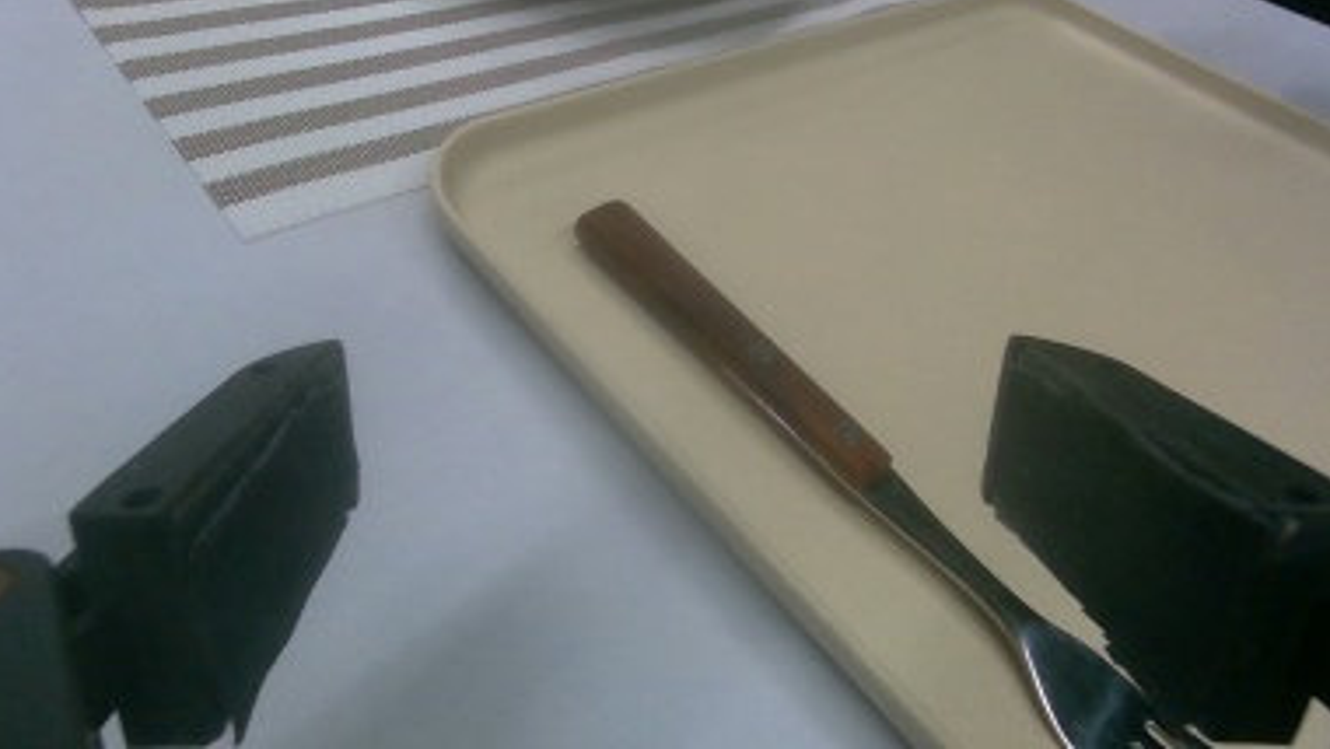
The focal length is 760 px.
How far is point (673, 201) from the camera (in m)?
0.235
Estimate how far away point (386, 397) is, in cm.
17.2
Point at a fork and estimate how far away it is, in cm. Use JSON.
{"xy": [1093, 705], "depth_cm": 14.4}
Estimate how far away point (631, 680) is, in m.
0.139
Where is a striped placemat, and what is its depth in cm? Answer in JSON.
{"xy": [313, 33], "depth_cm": 26.5}
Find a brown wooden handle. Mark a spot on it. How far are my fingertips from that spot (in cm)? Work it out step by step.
Where the fingertips would meet: pixel (660, 379), depth ~ 11.4 cm
Brown wooden handle: pixel (624, 243), depth ~ 20.2 cm
Forward = object depth - fingertip depth = 20.2 - 11.4 = 8.8 cm
Right of the fingertips ~ -0.2 cm
Down from the fingertips ~ -3.0 cm
Straight-line distance = sqrt(forward**2 + right**2 + down**2) = sqrt(8.8**2 + (-0.2)**2 + (-3.0)**2) = 9.3 cm
